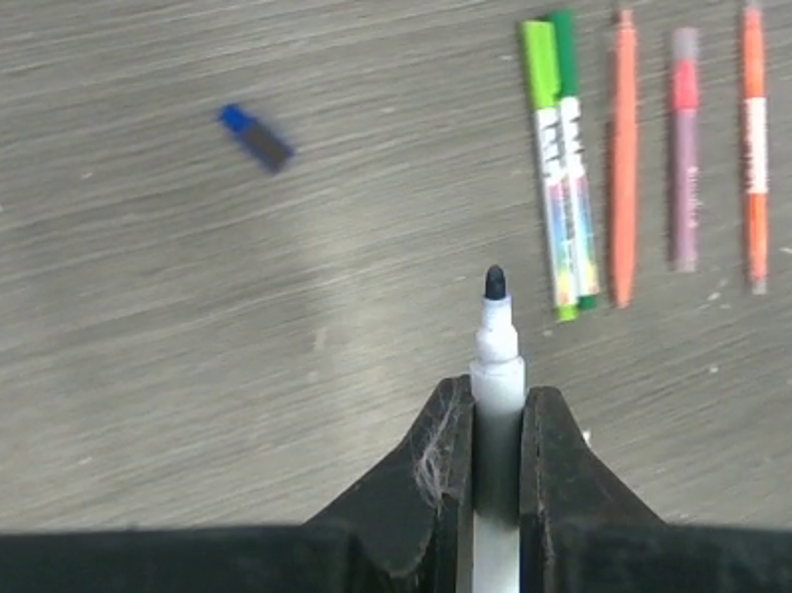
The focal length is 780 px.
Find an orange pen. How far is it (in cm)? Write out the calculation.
Location: (627, 42)
Opposite edges: (624, 8), (624, 305)
Apparent span = 305 − 8 = 297 px
Real span ≈ 14.2 cm
Depth = focal length × real span / apparent span = 780 × 14.2 / 297 = 37.3 cm
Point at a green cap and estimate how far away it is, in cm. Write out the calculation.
Location: (540, 32)
Opposite edges: (537, 19), (545, 109)
Apparent span = √((545 − 537)² + (109 − 19)²) = 90 px
Real span ≈ 4.0 cm
Depth = focal length × real span / apparent span = 780 × 4.0 / 90 = 34.7 cm
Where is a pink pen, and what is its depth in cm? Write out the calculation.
Location: (685, 92)
Opposite edges: (684, 28), (684, 271)
Apparent span = 271 − 28 = 243 px
Real span ≈ 11.9 cm
Depth = focal length × real span / apparent span = 780 × 11.9 / 243 = 38.2 cm
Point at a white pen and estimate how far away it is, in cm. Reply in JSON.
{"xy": [500, 391], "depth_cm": 12.2}
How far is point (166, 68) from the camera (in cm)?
32.0
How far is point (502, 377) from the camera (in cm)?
12.2
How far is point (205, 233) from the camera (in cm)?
32.9
